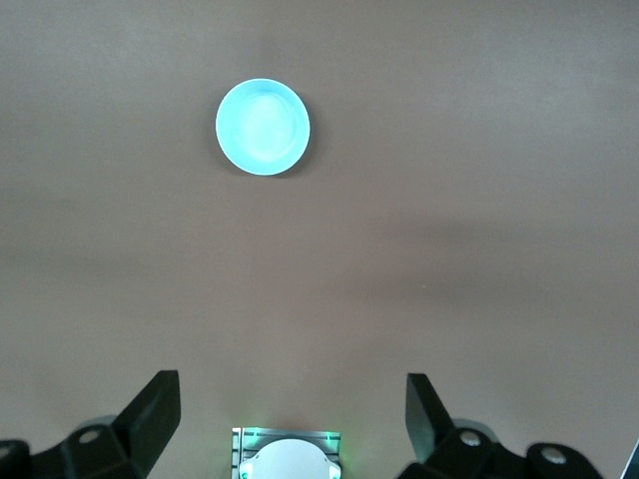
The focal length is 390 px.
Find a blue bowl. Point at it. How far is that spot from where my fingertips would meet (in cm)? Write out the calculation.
Where the fingertips would meet: at (296, 381), depth ≈ 16.4 cm
Blue bowl: at (263, 125), depth ≈ 53.2 cm
Forward = object depth − fingertip depth = 53.2 − 16.4 = 36.8 cm
Right of the fingertips ≈ -7.0 cm
Down from the fingertips ≈ -22.0 cm
Distance = √(forward² + right² + down²) = √(36.8² + (-7.0)² + (-22.0)²) = 43.4 cm
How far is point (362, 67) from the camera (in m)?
0.518
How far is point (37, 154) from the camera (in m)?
0.529
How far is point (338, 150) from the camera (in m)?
0.548
